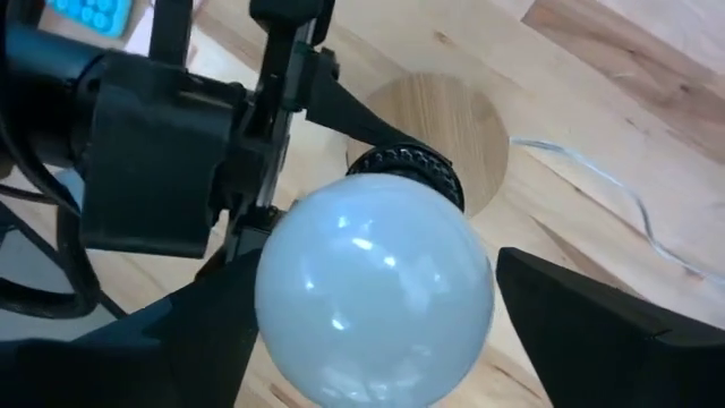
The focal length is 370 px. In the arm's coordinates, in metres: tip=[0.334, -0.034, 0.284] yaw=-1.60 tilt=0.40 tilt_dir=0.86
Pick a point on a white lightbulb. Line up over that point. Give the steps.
White lightbulb: pixel (374, 296)
Going straight down, the gripper lands at: (396, 266)
Offset right in the image ≈ 0.002 m
Offset up in the image ≈ 0.001 m
Image right, in the arm's axes = (cos(yaw), sin(yaw)) = (cos(-1.60), sin(-1.60)) = (-0.029, -1.000)
Image up, in the arm's axes = (-sin(yaw), cos(yaw)) = (1.000, -0.029)
Move = offset right × image right + offset up × image up = 0.002 × (-0.029, -1.000) + 0.001 × (1.000, -0.029) = (0.001, -0.002) m
Goal = tip + move = (0.334, -0.034) + (0.001, -0.002) = (0.335, -0.036) m
Distance to move = √(0.001² + (-0.002)²) = 0.002 m
Lined up before moving (within 0.02 m)? 0.002 < 0.02, so yes
